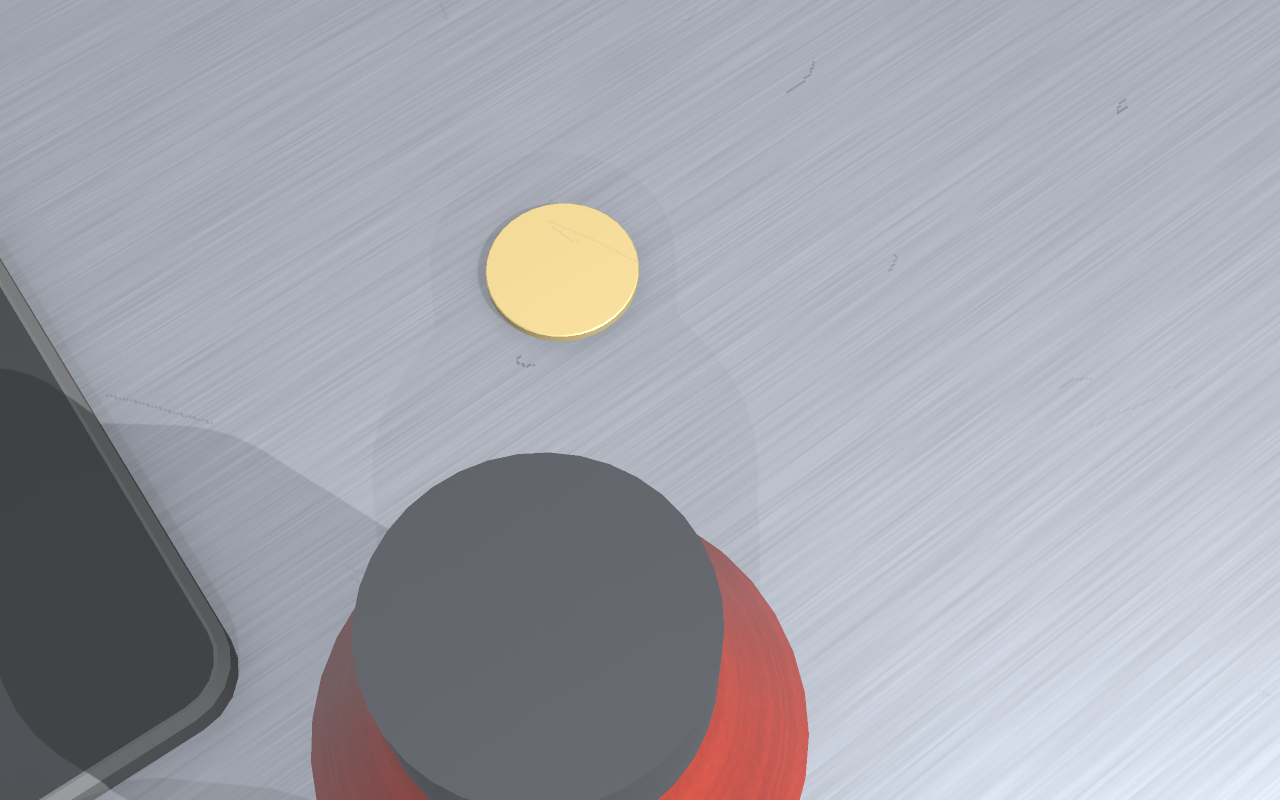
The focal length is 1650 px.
The nearer to the camera, of pixel <363, 731> and the coin at <562, 272>, is pixel <363, 731>.
The depth of pixel <341, 760> is 15.4cm.
Relative to the camera, pixel <625, 273> sits at a depth of 27.0cm.
The distance from the camera to pixel <161, 633> exceeds that to pixel <414, 710> by 10.8cm.
Pixel <379, 33> lies at roughly 29.4cm from the camera.
Straight-line distance, pixel <625, 273> to the coin at <562, 272>: 1.0cm.
From pixel <169, 743> to pixel <363, 731> it is 9.7cm.
